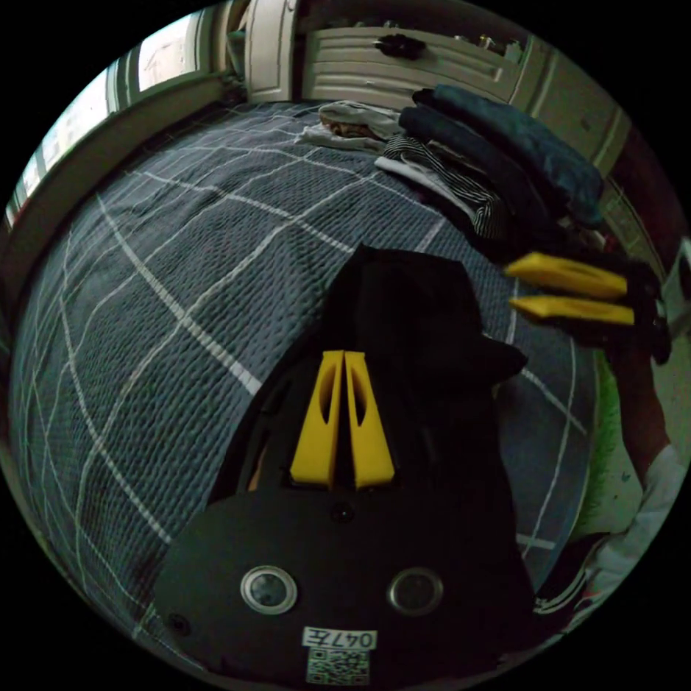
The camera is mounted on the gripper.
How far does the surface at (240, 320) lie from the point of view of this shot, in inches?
Roughly 9.0 inches.
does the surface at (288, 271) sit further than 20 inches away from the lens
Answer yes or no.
No
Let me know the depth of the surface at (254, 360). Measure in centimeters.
It's roughly 20.9 centimeters from the lens.
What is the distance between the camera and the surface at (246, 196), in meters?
0.324 meters or so.
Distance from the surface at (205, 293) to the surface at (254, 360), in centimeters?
approx 12.7 centimeters
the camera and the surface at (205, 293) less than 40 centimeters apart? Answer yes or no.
Yes
